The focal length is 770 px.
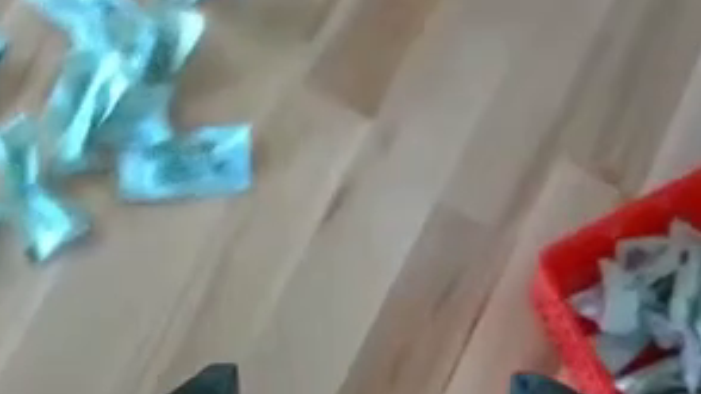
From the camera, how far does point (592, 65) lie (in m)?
0.41

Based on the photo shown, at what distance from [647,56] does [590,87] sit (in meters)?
0.04

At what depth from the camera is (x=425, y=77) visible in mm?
392

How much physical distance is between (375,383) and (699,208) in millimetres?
176

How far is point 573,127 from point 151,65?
20.8 cm

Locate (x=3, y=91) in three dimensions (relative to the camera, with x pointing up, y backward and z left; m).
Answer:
(0.048, -0.357, 0.161)

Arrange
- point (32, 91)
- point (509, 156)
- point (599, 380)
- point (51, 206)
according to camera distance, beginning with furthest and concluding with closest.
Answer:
point (509, 156), point (32, 91), point (51, 206), point (599, 380)

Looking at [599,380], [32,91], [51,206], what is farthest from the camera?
[32,91]

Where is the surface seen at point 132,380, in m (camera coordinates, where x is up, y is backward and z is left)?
(-0.081, -0.331, 0.097)

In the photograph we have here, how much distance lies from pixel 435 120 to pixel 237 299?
13.1 centimetres

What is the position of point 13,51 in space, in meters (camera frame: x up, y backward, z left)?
(0.068, -0.363, 0.159)

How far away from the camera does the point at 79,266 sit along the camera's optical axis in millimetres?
341

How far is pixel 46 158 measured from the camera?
34.4cm

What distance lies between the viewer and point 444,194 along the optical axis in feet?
1.24

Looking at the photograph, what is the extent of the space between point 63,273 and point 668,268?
27.3 cm

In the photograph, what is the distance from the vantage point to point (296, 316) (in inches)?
13.78

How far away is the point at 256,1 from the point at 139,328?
0.555 feet

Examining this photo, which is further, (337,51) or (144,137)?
(337,51)

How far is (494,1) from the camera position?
1.343 ft

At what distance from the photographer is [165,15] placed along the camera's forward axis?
0.37 m

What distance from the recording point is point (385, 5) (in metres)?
0.40

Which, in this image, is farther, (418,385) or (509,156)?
(509,156)

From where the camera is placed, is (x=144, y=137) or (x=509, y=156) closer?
(x=144, y=137)
